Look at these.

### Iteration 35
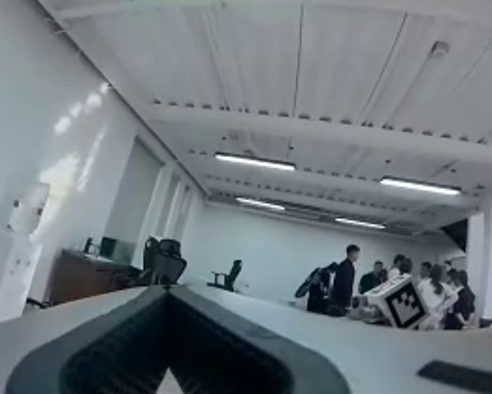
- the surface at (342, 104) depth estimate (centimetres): 304

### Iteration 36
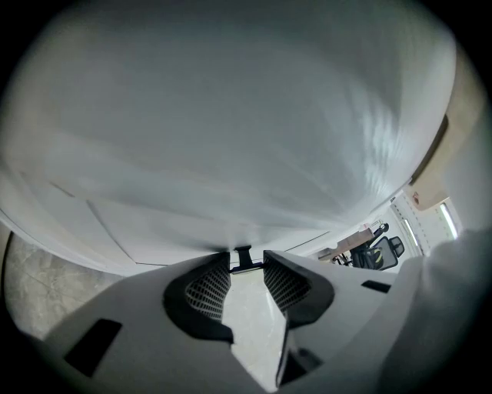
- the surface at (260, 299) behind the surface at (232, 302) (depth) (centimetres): 8
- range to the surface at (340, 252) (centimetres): 114
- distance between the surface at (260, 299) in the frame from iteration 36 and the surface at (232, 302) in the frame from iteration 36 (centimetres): 19
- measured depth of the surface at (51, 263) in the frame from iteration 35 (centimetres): 268
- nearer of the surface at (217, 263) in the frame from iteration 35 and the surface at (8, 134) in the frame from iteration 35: surface at (8, 134) in the frame from iteration 35
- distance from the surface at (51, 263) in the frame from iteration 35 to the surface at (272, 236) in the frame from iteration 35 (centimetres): 407
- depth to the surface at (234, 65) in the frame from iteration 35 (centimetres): 264
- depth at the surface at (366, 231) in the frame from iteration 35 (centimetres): 595
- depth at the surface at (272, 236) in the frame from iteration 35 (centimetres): 581
